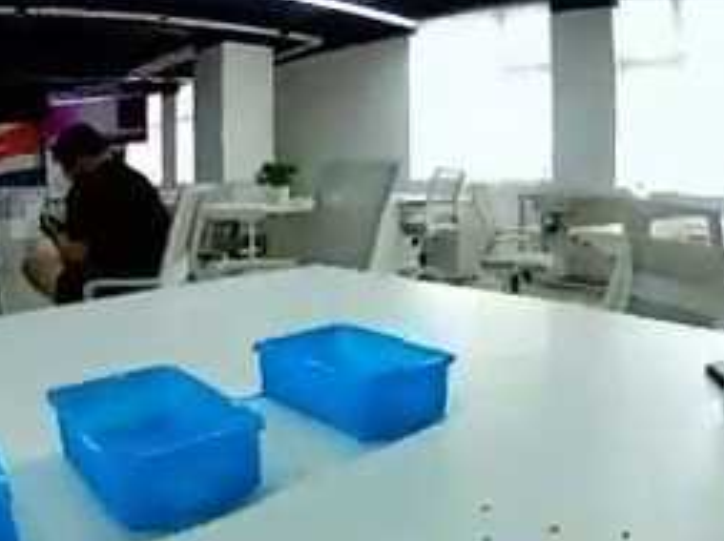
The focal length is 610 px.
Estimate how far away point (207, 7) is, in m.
4.746
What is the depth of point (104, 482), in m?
0.366
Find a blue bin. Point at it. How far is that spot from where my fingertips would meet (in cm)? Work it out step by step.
Where the fingertips would meet: pixel (347, 537), depth ≈ 12.4 cm
Blue bin: pixel (364, 382), depth ≈ 48.5 cm
Forward = object depth - fingertip depth = 48.5 - 12.4 = 36.1 cm
Right of the fingertips ≈ 0.7 cm
Down from the fingertips ≈ 1.2 cm
Total distance = sqrt(forward^2 + right^2 + down^2) = sqrt(36.1^2 + 0.7^2 + 1.2^2) = 36.1 cm
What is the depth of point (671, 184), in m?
4.287
